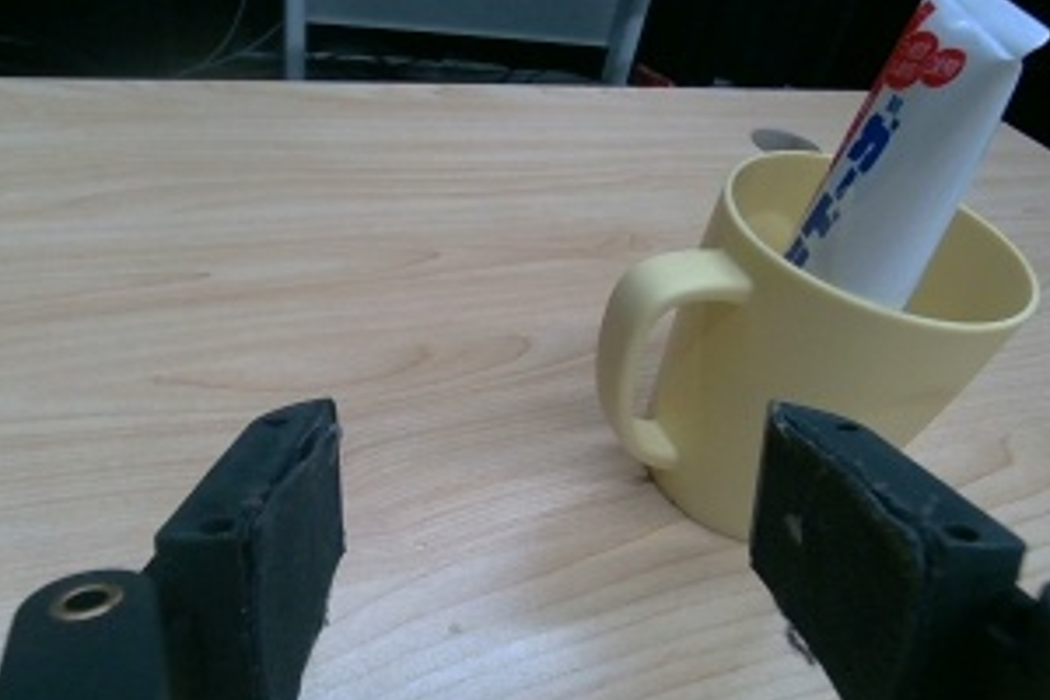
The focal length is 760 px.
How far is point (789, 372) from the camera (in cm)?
20.0
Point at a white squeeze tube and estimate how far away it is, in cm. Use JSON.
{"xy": [915, 141], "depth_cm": 16.5}
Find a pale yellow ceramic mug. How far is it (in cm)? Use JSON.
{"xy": [782, 337], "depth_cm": 19.6}
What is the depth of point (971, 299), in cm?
22.2
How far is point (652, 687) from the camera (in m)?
0.212
